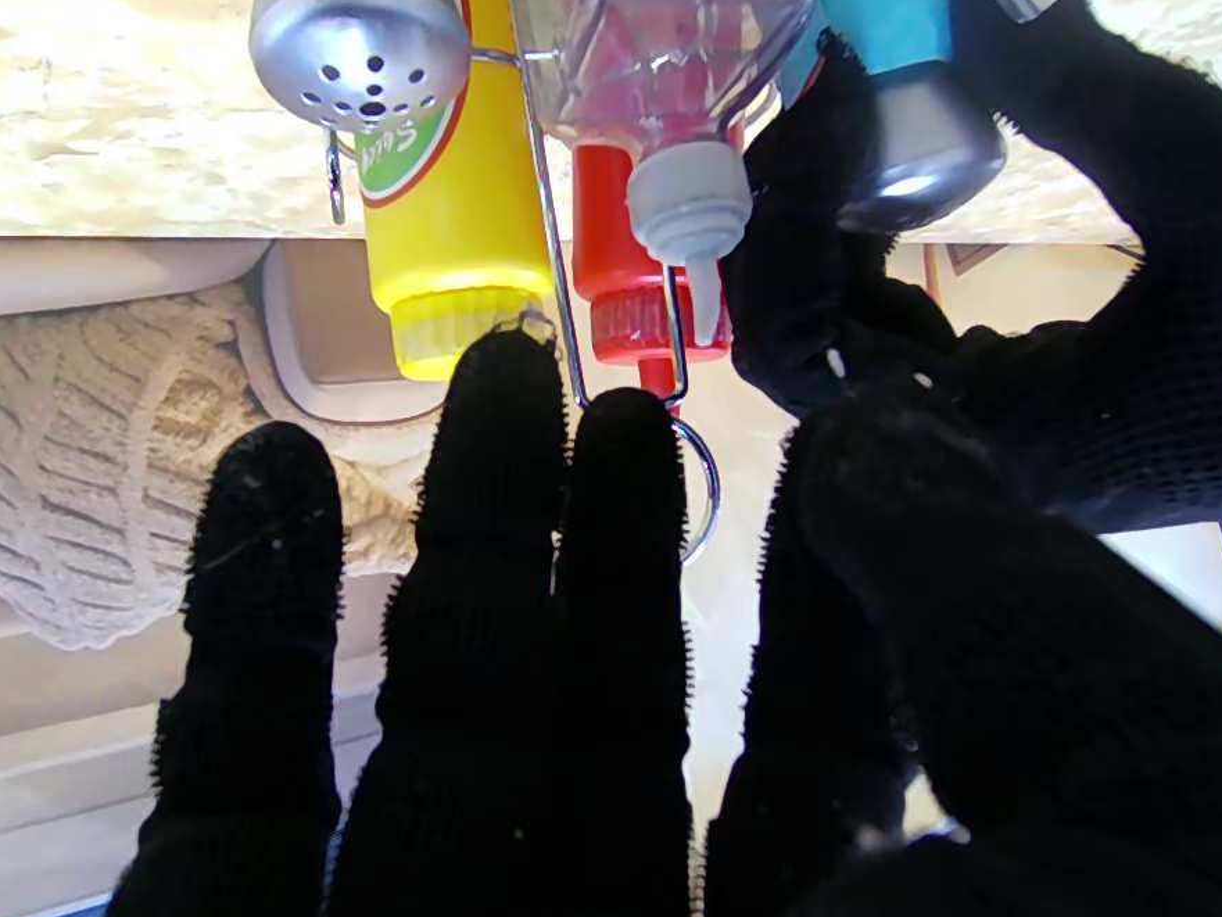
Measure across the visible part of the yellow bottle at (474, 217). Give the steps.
True size ≈ 4.1 cm
Edges: (367, 236), (539, 207)
Size in pixels = √((539 − 367)² + (236 − 207)²) = 174 px
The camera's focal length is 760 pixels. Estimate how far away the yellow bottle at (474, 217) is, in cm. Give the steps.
Distance from the camera = focal length × true size / size in pixels = 760 × 4.1 / 174 = 17.9 cm
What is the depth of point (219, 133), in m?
0.318
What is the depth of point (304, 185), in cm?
37.6
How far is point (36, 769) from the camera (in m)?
0.320
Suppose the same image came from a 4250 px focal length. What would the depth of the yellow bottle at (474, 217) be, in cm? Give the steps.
Distance from the camera = focal length × true size / size in pixels = 4250 × 4.1 / 174 = 100.1 cm
